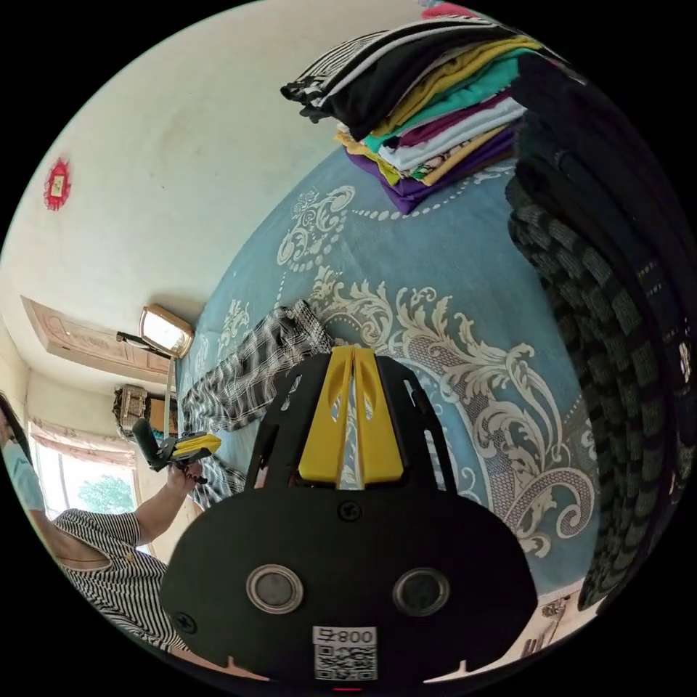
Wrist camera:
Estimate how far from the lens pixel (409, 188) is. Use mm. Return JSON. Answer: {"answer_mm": 176}
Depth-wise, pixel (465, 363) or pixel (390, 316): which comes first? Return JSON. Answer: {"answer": "pixel (465, 363)"}
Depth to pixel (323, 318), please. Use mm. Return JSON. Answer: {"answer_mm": 250}
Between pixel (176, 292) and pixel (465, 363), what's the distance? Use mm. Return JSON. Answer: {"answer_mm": 1041}
